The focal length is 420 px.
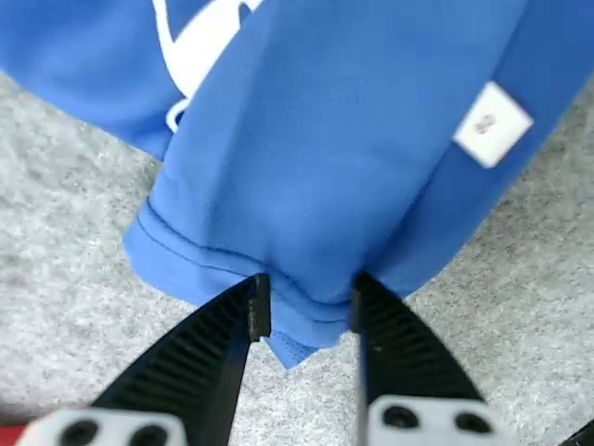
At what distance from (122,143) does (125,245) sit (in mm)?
36

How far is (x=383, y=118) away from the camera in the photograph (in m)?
0.127

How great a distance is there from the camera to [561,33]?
11.9cm

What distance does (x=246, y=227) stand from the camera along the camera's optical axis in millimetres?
140

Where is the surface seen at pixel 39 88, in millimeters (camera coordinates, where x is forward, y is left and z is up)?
(127, 74, 39)

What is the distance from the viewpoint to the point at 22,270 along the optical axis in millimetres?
172

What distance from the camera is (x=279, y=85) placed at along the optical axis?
0.123m

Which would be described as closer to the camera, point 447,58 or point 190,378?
point 190,378

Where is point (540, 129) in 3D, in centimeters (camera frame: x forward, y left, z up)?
(13.1, -7.9, 2.7)

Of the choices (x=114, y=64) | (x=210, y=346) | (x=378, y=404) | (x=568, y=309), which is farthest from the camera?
(x=568, y=309)

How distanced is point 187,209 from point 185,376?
0.202 ft

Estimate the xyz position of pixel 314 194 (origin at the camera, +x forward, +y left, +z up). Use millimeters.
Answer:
(134, -9, 7)

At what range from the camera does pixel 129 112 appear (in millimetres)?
131

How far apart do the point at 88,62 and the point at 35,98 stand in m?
0.030

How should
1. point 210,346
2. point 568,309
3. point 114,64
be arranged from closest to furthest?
point 210,346
point 114,64
point 568,309

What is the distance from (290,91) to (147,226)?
0.214 ft

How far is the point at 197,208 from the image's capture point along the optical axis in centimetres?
13.6

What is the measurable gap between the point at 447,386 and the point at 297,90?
3.38 inches

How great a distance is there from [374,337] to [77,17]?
0.116 m

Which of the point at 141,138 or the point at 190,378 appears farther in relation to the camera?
the point at 141,138

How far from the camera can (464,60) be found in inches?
4.78

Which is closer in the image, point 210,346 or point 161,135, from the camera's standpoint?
point 210,346

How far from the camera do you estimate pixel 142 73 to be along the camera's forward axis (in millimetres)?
126
